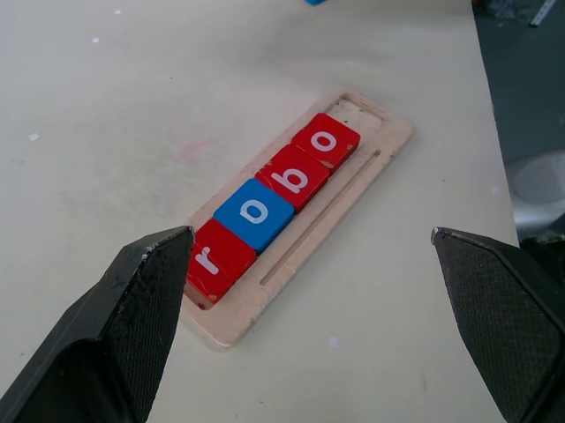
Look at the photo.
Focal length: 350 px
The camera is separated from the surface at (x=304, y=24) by 252mm.
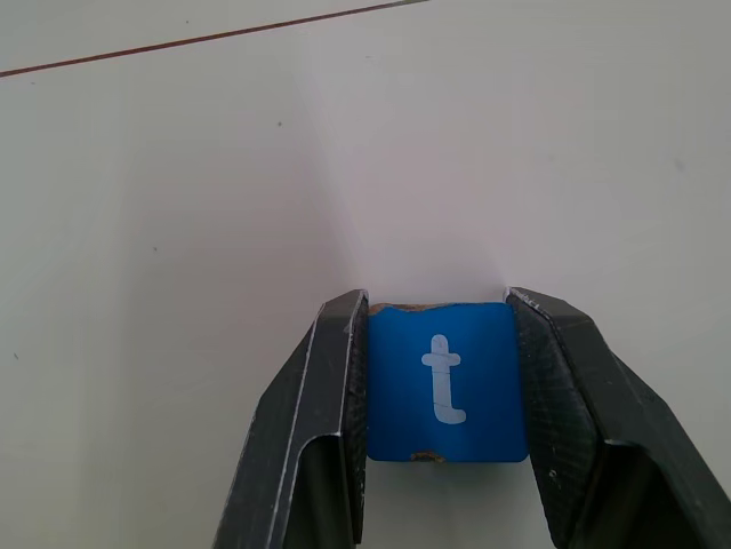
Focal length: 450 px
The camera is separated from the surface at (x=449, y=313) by 93mm.
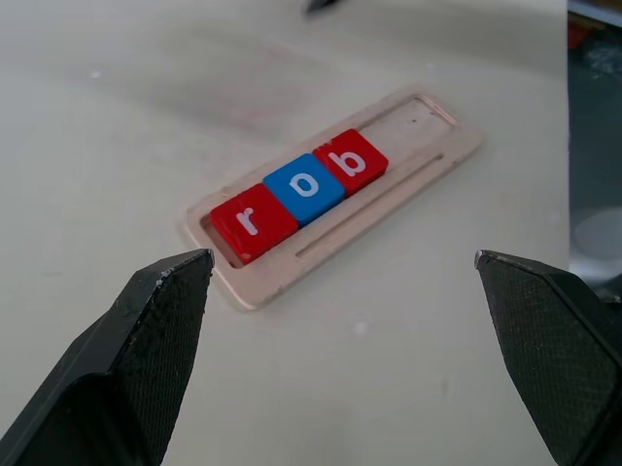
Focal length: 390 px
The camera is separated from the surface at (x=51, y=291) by 150mm.
